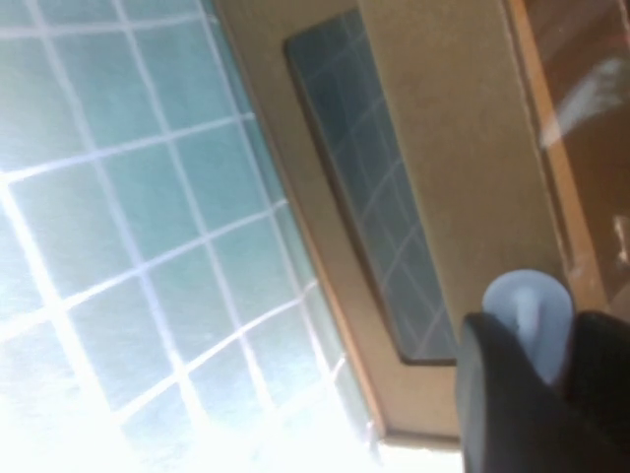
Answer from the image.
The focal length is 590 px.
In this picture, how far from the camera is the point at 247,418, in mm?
Estimated at 298 mm.
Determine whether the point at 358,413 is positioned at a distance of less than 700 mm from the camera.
yep
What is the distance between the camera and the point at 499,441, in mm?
Depth: 76 mm.
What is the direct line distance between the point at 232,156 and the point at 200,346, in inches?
3.9 in or so.
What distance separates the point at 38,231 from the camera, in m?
Roughly 0.224 m from the viewpoint.
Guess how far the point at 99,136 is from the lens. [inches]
About 9.8 in.
